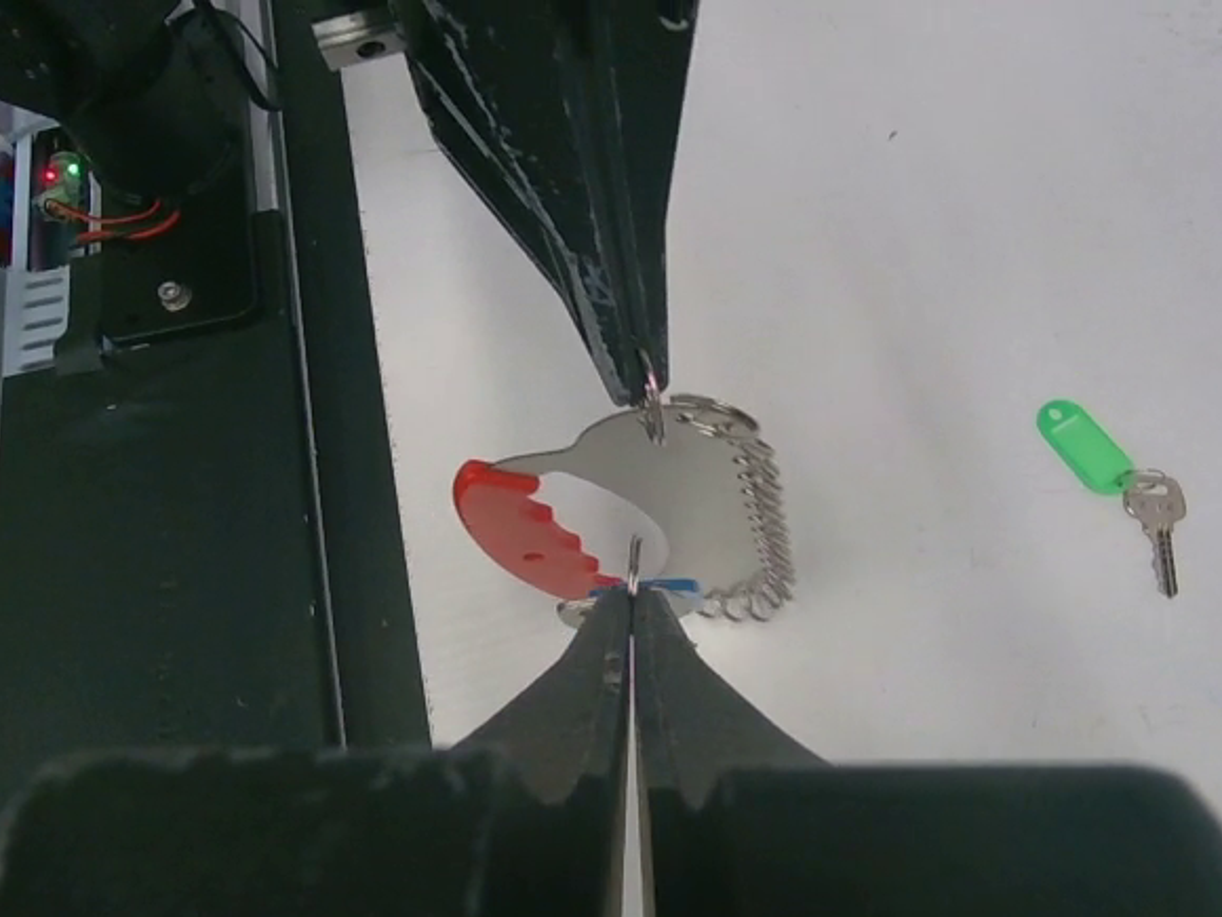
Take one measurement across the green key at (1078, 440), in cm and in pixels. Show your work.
Real span: about 4.8 cm
Edge pixels: (1044, 405), (1124, 489)
Span in pixels = sqrt((1124 - 1044)^2 + (489 - 405)^2) = 116 px
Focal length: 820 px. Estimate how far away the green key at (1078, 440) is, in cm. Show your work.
Distance from the camera = focal length * real span / span in pixels = 820 * 4.8 / 116 = 33.9 cm
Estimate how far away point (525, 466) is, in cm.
20.3
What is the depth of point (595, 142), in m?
0.141
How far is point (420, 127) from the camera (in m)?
0.418
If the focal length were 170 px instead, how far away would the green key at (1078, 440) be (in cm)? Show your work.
Distance from the camera = focal length * real span / span in pixels = 170 * 4.8 / 116 = 7.0 cm
